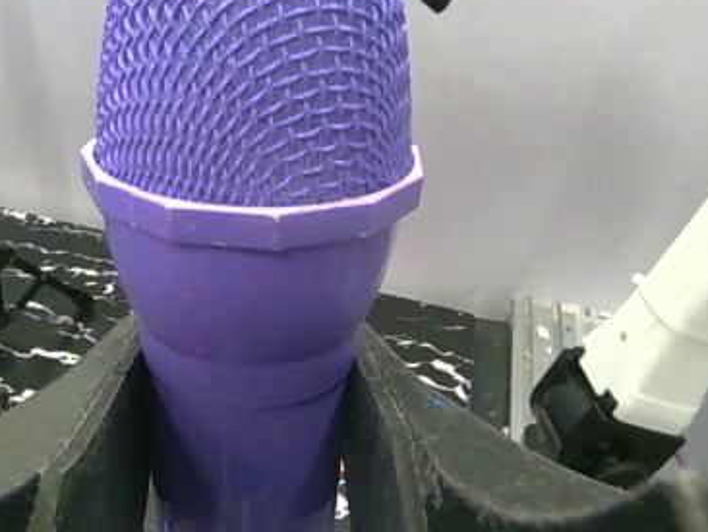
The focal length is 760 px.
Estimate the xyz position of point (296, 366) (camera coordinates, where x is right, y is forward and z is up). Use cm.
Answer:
(-0.8, 10.6, -1.4)

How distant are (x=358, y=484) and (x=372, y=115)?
2.14 inches

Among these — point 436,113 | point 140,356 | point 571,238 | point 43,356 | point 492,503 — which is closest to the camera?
point 492,503

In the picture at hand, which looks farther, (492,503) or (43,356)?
(43,356)

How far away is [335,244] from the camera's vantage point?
0.094 m

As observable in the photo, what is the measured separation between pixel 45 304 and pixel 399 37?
0.686m

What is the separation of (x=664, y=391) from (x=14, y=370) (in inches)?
19.71

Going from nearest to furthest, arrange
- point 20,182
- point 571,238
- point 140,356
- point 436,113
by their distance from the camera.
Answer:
point 140,356 → point 436,113 → point 571,238 → point 20,182

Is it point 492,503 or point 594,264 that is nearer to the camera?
point 492,503

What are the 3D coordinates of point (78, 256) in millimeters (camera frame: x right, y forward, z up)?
(-293, 779, 10)

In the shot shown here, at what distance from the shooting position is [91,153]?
0.325 feet

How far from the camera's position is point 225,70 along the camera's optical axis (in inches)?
3.41

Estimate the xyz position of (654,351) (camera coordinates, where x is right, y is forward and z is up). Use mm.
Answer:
(172, 463, -49)

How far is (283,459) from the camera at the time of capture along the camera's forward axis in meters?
0.115

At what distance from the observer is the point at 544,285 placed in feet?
2.676

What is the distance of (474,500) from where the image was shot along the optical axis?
65mm

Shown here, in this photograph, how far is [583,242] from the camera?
781 millimetres

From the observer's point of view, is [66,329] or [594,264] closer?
[66,329]

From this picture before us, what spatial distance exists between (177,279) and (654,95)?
0.673 metres

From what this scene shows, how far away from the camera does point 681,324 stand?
17.77 inches

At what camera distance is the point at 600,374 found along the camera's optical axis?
0.493 m

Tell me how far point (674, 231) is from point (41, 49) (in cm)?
65.4

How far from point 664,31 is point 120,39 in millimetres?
655
